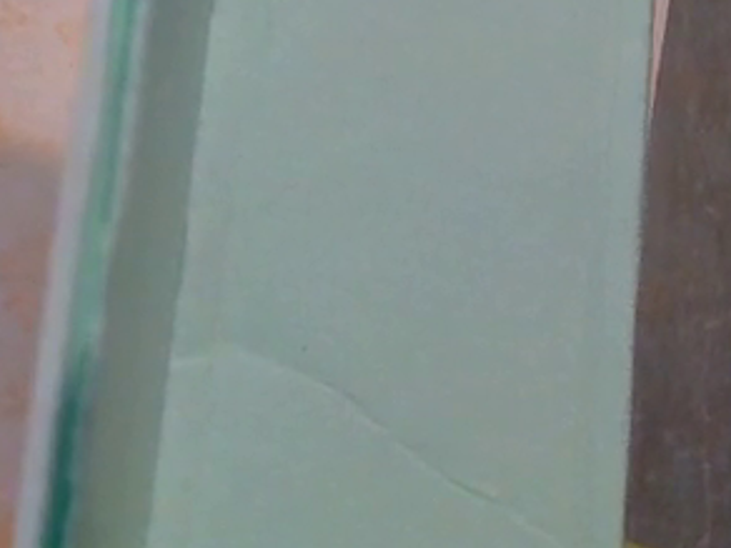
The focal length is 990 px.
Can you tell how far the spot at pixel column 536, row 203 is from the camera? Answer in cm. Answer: 7.8
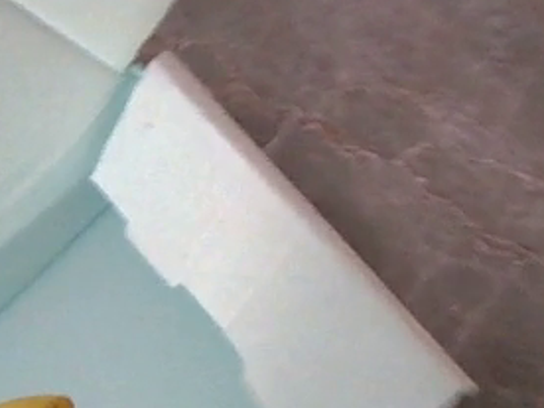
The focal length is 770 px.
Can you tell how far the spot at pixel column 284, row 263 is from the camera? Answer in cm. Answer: 16.4
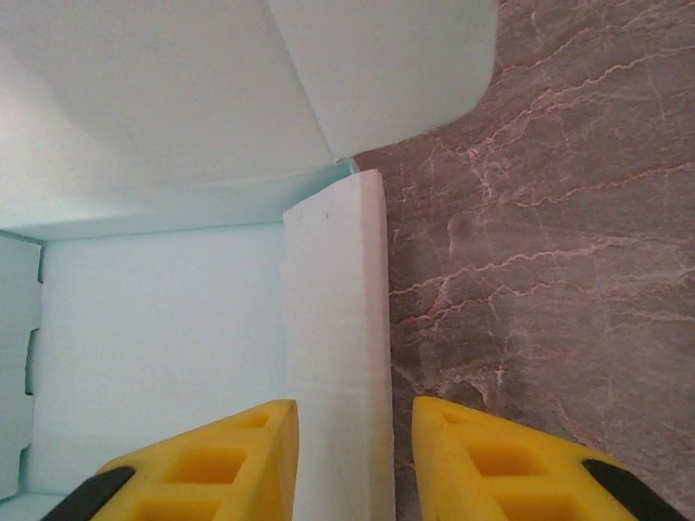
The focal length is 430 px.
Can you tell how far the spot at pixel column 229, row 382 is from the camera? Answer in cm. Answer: 15.0
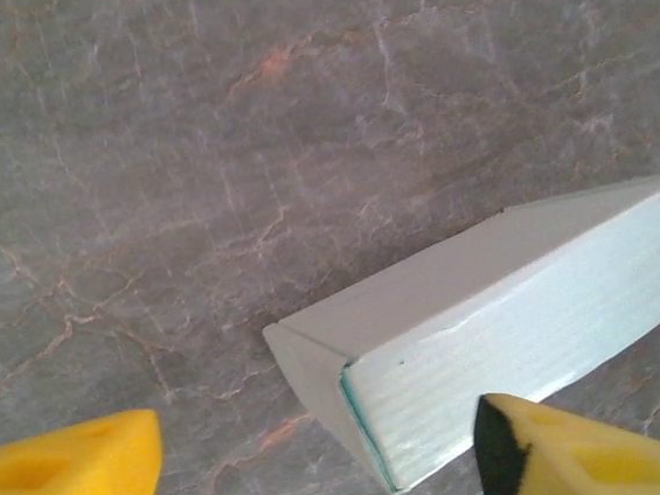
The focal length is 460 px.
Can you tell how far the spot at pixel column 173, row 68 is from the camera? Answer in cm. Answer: 21.0
